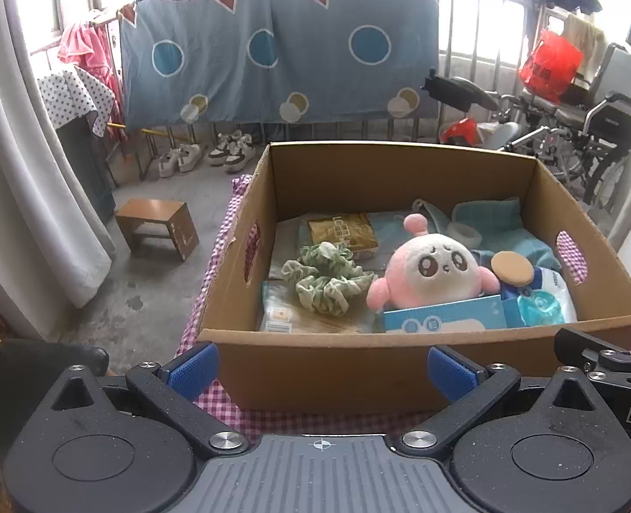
- So how far away from us is the spot at pixel (393, 87) in this picture in cm?
- 143.2 centimeters
- What's the z-distance of the spot at pixel (163, 405) from the camera in cm?
- 6.8 centimeters
- How far is the spot at pixel (388, 392) from me, looking through this camera in cm?
- 21.4 centimeters
- I need the depth offset of the spot at pixel (275, 11) relative to the spot at pixel (292, 345), please. (Unit: cm)
- 102.2 centimeters
